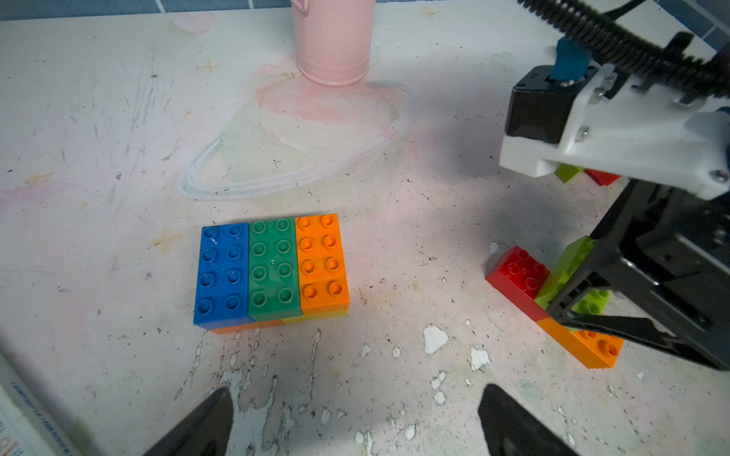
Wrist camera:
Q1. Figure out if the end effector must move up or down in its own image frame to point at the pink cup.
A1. up

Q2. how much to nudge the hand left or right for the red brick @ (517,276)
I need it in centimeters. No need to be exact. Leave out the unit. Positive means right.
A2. +13

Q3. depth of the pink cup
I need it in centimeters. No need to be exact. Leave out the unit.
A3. 27

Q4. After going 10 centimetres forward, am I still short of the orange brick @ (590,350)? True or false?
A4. False

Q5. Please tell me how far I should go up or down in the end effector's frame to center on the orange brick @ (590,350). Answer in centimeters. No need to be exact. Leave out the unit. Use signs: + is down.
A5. +5

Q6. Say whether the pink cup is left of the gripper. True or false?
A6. True

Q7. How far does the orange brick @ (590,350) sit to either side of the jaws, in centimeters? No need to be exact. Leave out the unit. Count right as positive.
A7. +16

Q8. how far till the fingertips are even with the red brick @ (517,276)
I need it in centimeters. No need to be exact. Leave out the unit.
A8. 10

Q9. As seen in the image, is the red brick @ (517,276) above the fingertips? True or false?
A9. True

